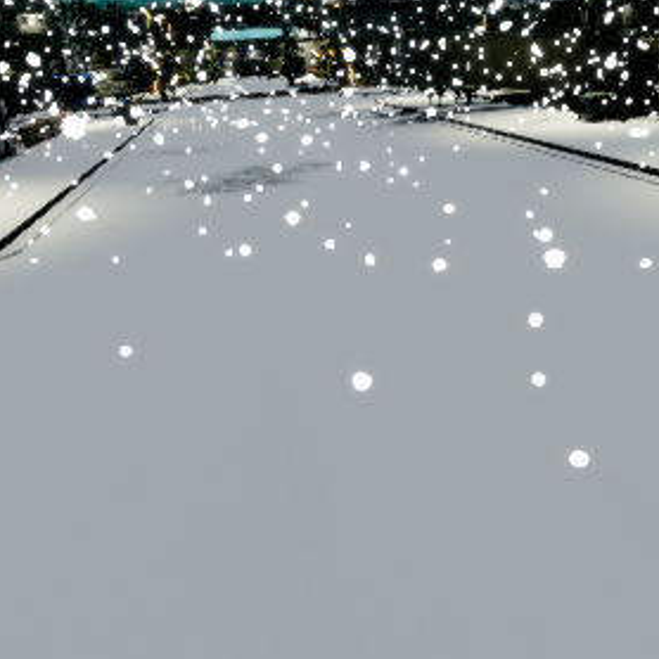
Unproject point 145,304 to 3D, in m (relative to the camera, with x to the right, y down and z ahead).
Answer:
(-2.79, -0.41, 12.38)

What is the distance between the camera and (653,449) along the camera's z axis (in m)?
6.44

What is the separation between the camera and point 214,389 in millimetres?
8869

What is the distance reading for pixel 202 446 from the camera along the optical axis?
7587 millimetres

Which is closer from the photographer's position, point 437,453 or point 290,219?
point 437,453

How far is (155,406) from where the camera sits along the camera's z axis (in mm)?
8632

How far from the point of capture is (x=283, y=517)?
6.25 meters

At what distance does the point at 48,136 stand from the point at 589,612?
43.0 meters

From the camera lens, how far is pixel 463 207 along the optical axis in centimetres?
1722

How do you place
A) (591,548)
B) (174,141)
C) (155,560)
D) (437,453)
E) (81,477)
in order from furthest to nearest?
(174,141)
(81,477)
(437,453)
(155,560)
(591,548)

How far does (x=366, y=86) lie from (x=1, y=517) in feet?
247

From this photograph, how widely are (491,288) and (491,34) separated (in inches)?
1184

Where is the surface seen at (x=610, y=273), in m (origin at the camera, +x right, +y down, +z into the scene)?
(4.41, -0.88, 11.34)

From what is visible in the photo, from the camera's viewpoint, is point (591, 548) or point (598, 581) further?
point (591, 548)

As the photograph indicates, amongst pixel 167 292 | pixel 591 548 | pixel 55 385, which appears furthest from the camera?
pixel 167 292

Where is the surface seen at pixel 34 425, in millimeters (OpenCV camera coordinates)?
(-3040, 1000, 8536)

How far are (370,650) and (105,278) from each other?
10769mm

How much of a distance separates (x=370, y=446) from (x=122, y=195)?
18.2 meters

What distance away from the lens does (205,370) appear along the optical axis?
9.44 meters

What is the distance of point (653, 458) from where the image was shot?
6298mm

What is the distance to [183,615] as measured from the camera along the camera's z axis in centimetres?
532

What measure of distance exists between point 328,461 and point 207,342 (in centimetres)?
390

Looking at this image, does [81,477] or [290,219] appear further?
[290,219]
